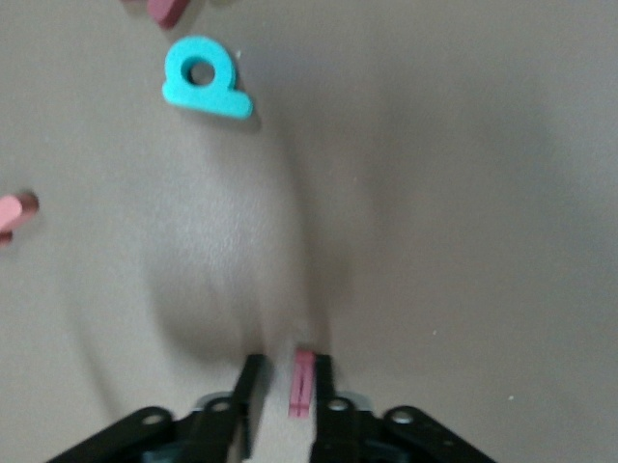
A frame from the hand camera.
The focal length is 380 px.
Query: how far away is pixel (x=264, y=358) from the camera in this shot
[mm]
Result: That's 157 millimetres.
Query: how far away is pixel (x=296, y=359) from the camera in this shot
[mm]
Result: That's 156 millimetres.
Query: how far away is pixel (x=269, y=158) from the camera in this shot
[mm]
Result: That's 146 millimetres.
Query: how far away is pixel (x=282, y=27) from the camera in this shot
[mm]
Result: That's 140 millimetres.
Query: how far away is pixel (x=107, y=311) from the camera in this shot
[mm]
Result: That's 152 millimetres.
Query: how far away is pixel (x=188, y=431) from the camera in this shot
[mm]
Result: That's 107 millimetres.
